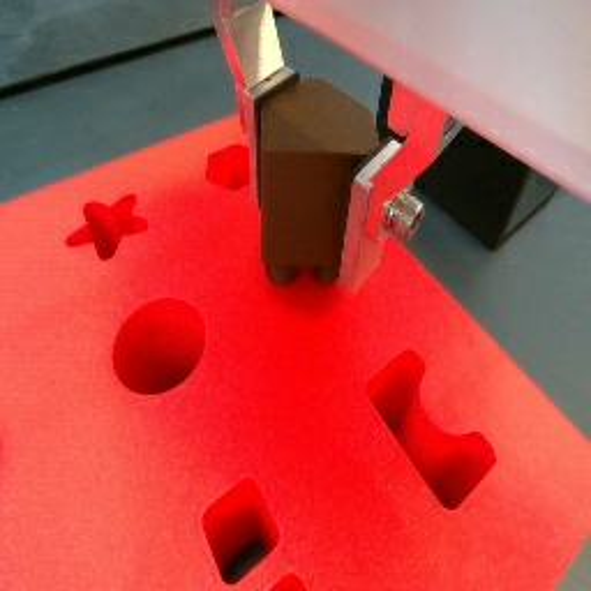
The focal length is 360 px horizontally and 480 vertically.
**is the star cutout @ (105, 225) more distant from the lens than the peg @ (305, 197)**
yep

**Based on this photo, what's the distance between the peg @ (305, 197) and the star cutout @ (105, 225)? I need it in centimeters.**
12.0 cm

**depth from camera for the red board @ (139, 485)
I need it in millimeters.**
112 mm

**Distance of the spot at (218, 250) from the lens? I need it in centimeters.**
16.7 cm

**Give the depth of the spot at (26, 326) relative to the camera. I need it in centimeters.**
14.2 cm

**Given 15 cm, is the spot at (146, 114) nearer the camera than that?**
nope

